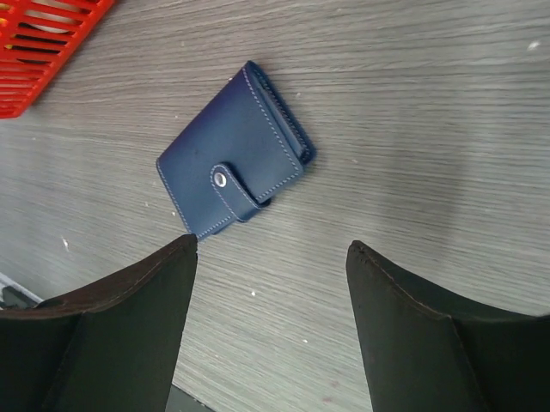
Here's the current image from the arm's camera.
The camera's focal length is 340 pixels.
What's the distance to the spot at (360, 354) from the camera position? Roughly is fine. Tell me briefly.
Answer: It's roughly 8 inches from the lens.
What's the depth of the spot at (331, 51) in this frame? Roughly is fine. Tell me briefly.
Answer: The camera is 7 inches from the spot at (331, 51).
How far back from the lens is the spot at (384, 228)? Roughly is fine. Tell me briefly.
Answer: Maybe 7 inches.
Which one is less deep in the scene, the spot at (309, 270) or the spot at (382, 139)? Tell me briefly.
Answer: Should be the spot at (382, 139).
Tell me the distance from the camera to the spot at (13, 274). Roughly is fine. Tell me briefly.
Answer: I'd say 19 inches.
What's the spatial distance between the spot at (384, 228) and the spot at (309, 270)? Roughly is fine. Tell me briefly.
Answer: About 2 inches.
I want to know how far the spot at (163, 221) is from the camera. Roughly is fine. Tell me briefly.
Answer: The camera is 11 inches from the spot at (163, 221).
